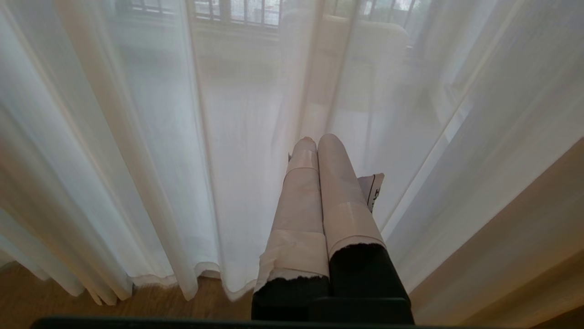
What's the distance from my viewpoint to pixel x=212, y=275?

1129 mm.

